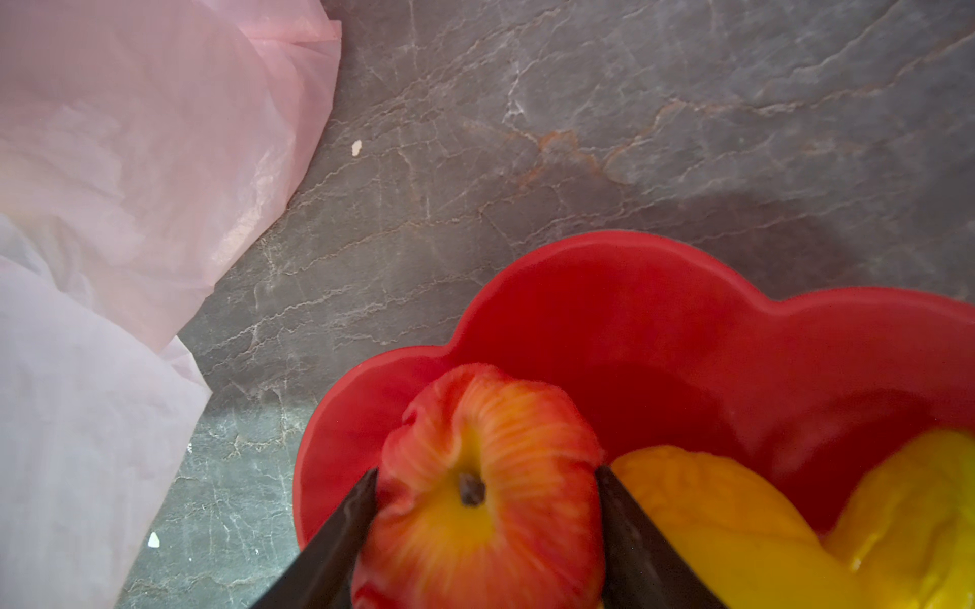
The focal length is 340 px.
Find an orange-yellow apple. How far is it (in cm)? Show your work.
Pixel: (491, 422)
Endpoints: (377, 486), (596, 486)
Apparent size = 596 - 377 = 219 px
Physical size ≈ 5.0 cm
Depth = focal length × physical size / apparent size = 340 × 5.0 / 219 = 7.8 cm
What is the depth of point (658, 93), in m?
0.14
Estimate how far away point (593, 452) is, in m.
0.08
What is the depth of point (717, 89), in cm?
13.6
